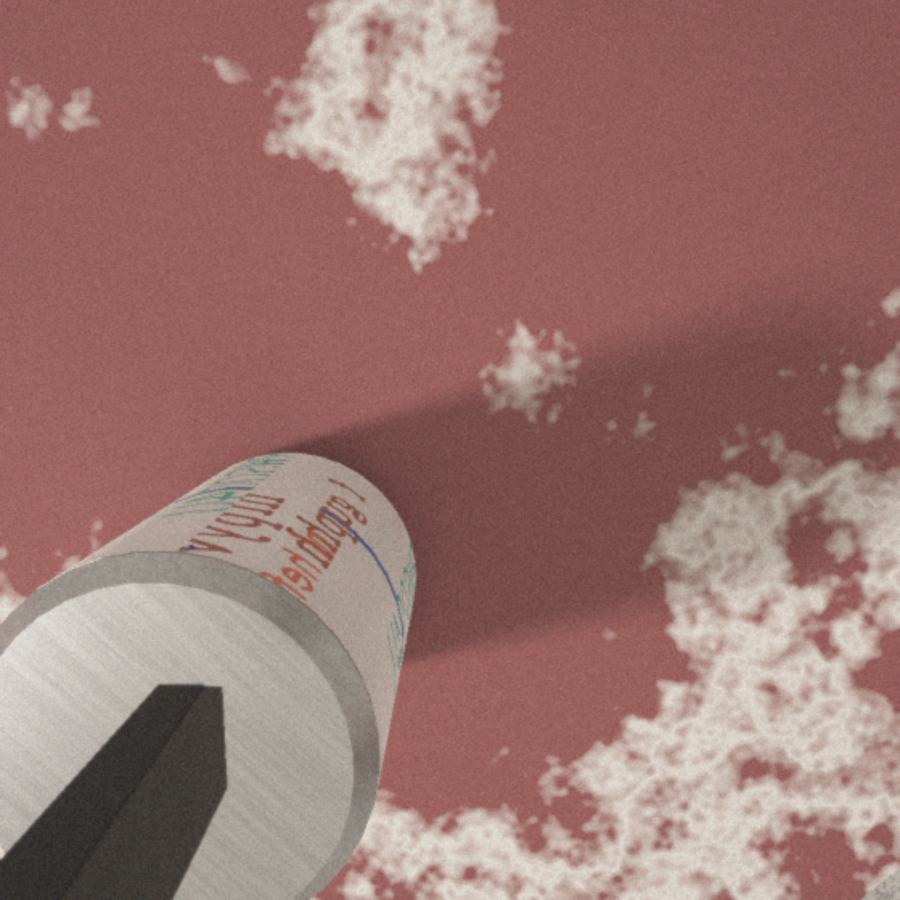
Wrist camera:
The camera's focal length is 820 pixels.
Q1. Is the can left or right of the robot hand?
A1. Looks like left.

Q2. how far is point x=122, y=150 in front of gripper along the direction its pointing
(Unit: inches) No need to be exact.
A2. That'd be 6 inches.

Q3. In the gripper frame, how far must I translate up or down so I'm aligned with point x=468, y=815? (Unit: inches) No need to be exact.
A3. Move 4 inches down.

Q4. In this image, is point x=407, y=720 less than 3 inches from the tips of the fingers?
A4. No

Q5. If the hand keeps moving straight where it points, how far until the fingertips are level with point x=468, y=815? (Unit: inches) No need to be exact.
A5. Still 5 inches.

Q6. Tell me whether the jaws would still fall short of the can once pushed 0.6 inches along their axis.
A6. Yes

